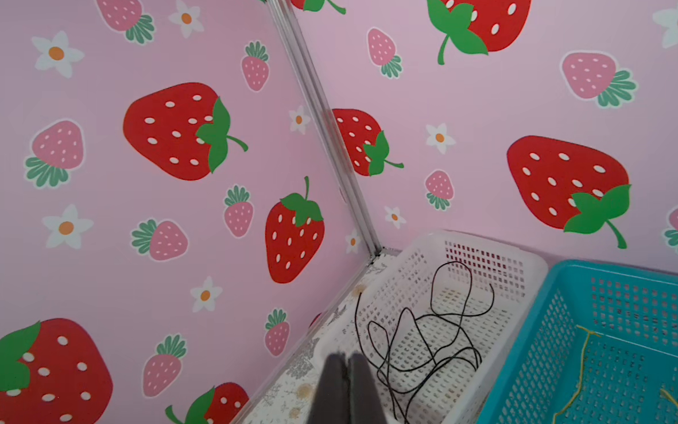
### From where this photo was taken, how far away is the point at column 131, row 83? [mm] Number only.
626

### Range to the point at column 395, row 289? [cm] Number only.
77.1

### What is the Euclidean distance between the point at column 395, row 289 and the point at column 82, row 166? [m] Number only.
0.571

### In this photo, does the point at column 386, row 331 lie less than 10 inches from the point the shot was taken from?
nope

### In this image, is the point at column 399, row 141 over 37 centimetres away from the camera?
yep

